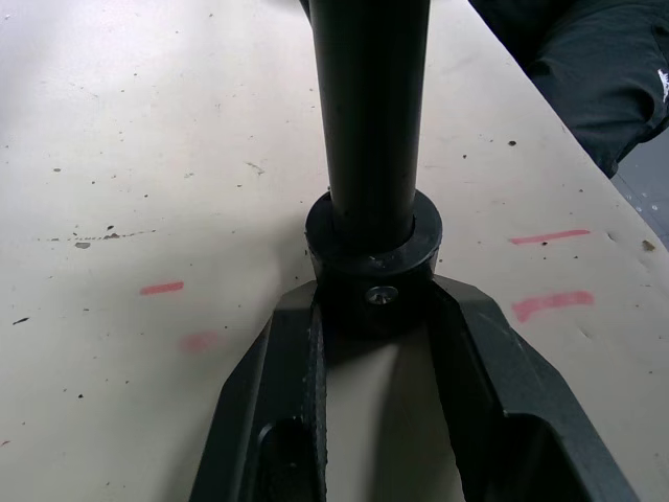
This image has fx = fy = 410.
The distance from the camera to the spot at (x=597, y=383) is 0.091 meters.
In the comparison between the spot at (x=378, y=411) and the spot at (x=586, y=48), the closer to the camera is the spot at (x=378, y=411).
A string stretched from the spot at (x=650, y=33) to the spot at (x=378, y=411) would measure 0.562 meters.
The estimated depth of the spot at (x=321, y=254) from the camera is 0.082 meters.
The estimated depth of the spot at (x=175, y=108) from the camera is 0.160 meters.
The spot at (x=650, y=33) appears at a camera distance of 0.446 meters.
